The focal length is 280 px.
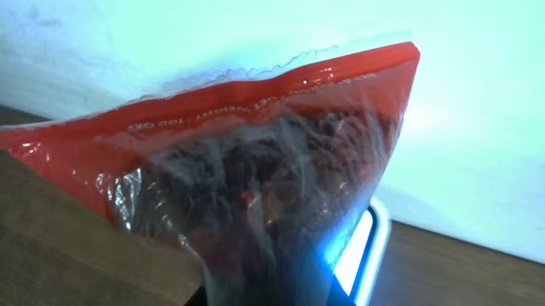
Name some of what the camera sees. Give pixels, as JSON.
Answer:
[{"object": "red snack bag", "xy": [255, 161]}]

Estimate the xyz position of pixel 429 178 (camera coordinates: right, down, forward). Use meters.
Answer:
(0.140, 0.024, 0.241)

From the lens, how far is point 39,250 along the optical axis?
0.306 metres

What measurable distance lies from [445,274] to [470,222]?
56mm

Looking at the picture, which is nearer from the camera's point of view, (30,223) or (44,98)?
(30,223)

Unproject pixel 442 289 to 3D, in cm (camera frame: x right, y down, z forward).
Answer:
(16.0, 12.8, 25.4)

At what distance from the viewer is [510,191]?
8.66 inches

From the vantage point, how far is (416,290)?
10.05 inches

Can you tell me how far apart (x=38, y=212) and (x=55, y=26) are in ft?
0.729

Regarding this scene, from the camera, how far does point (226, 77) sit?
23.5 centimetres

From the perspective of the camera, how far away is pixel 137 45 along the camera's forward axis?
0.246 meters

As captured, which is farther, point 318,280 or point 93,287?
point 93,287

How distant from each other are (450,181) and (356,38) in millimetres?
152

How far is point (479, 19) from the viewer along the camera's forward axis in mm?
142

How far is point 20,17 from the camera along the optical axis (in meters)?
0.276

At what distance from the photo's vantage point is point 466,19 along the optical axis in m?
0.144

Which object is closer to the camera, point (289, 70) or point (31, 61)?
point (289, 70)

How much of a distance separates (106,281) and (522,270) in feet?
1.337
